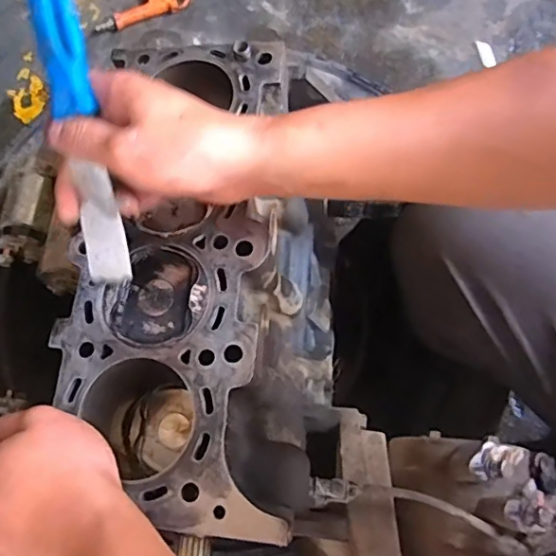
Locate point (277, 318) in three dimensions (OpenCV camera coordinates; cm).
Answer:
(-0.2, 3.5, 48.1)

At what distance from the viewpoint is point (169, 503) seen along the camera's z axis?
0.32 m

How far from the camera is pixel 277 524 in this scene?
1.033ft

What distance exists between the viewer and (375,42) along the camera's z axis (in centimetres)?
83.5

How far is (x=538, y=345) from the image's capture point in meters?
0.47

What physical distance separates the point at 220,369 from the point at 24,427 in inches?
4.72

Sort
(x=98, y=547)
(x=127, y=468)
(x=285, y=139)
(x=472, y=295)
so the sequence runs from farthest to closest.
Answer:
(x=472, y=295) > (x=127, y=468) > (x=285, y=139) > (x=98, y=547)

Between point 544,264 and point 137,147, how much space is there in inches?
13.41

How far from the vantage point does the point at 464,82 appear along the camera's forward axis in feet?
1.04

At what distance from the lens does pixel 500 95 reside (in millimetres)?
306

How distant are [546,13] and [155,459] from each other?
0.85 meters

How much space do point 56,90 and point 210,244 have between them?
13.6 centimetres

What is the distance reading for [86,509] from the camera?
285 mm

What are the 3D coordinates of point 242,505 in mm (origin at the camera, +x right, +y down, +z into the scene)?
(-21, 130, 319)

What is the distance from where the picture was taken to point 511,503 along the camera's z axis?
1.399 feet

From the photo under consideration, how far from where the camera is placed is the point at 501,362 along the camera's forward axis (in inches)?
19.08

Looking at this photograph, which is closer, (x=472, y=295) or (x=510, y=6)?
(x=472, y=295)

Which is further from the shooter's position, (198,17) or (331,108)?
(198,17)

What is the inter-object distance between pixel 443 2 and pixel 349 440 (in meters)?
0.69

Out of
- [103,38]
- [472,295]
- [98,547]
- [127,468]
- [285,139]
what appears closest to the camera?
[98,547]

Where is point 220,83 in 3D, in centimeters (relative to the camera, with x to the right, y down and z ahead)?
(-4.7, -15.5, 44.2)

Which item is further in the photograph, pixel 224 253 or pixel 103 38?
pixel 103 38

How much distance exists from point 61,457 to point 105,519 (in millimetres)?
47
